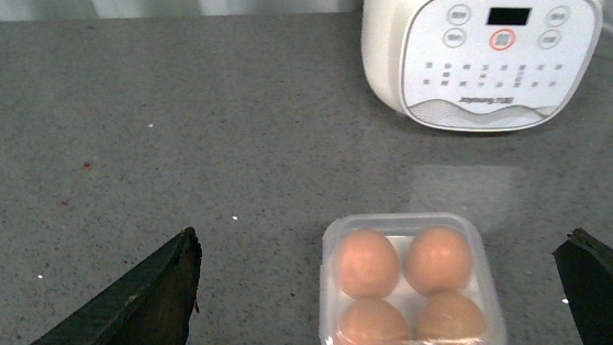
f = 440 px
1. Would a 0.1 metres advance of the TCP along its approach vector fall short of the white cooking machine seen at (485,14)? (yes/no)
yes
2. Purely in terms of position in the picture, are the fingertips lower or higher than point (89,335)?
higher
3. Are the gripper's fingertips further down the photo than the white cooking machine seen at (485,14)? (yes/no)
yes
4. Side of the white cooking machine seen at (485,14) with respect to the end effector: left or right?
right
